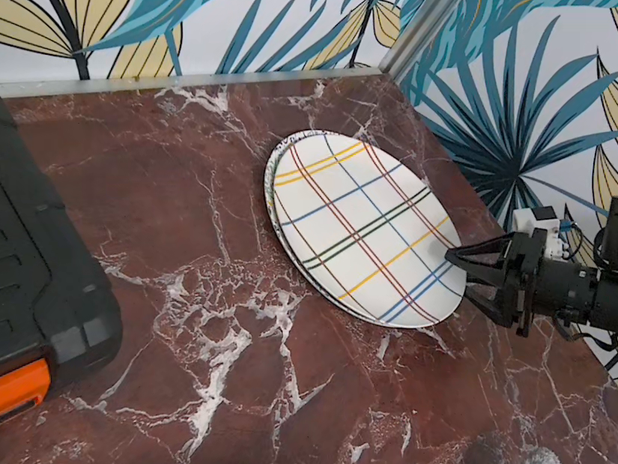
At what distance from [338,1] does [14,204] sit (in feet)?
1.678

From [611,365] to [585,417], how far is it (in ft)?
0.548

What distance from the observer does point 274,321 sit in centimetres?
46.0

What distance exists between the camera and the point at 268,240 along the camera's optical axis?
1.679ft

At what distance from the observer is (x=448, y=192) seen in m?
0.747

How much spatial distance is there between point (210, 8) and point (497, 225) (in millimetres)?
497

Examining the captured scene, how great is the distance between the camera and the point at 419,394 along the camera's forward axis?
0.504 m

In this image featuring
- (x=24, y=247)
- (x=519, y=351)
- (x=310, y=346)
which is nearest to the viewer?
(x=24, y=247)

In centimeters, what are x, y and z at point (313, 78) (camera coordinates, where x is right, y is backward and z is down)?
(0.8, -72.5, -20.1)

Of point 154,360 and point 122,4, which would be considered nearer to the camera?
point 154,360

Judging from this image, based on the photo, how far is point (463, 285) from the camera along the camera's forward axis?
2.023 ft

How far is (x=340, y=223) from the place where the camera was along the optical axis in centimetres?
57.3

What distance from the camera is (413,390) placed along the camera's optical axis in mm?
503

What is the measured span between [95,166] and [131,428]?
0.724 feet

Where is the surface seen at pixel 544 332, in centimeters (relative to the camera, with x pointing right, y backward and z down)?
(32.6, -68.1, 13.1)

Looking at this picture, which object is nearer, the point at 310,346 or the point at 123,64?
the point at 310,346

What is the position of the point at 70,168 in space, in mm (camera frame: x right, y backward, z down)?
(-204, -440, -50)

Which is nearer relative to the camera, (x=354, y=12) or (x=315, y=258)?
(x=315, y=258)

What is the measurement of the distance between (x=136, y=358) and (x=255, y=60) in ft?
1.395

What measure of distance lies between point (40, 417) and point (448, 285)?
449 millimetres

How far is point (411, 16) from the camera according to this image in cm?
82.9

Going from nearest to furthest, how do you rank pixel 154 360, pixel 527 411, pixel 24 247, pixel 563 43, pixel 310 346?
pixel 24 247 < pixel 154 360 < pixel 310 346 < pixel 527 411 < pixel 563 43

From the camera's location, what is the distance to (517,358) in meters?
0.618
